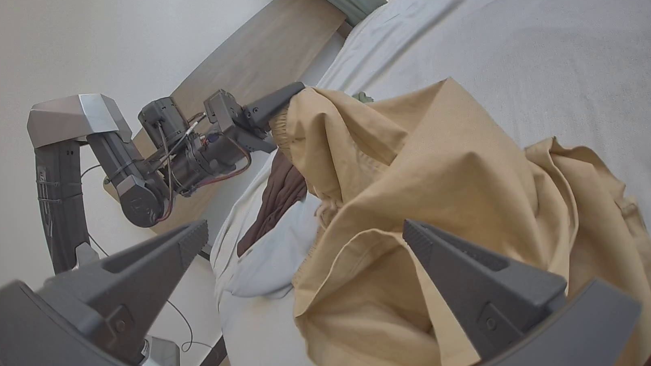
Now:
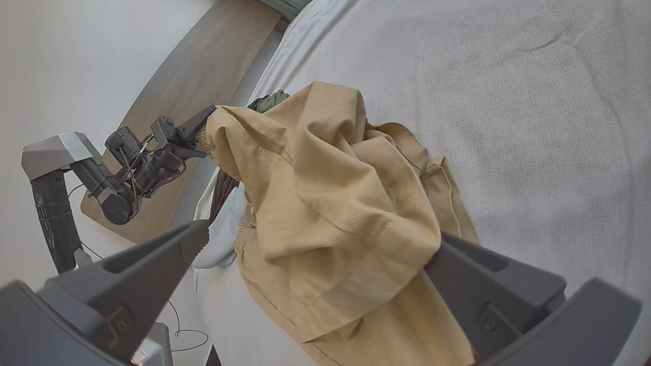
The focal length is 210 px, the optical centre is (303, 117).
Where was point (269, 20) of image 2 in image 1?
[333, 20]
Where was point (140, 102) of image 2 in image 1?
[188, 84]
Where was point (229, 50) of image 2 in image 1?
[290, 44]
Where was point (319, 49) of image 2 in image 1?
[412, 52]
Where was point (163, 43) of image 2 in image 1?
[221, 27]
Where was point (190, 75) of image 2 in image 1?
[246, 63]
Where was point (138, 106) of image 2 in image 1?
[185, 87]
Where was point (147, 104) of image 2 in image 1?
[195, 87]
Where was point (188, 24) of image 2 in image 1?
[249, 12]
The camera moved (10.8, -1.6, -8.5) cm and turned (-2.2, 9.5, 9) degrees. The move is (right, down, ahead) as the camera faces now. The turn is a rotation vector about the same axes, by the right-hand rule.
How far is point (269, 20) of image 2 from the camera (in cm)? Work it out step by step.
In image 1: (333, 20)
Lens distortion: too large to triangulate
Depth by eye ≈ 127.0 cm
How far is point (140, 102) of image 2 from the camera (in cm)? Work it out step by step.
In image 1: (188, 84)
Lens distortion: too large to triangulate
Depth by eye ≈ 81.1 cm
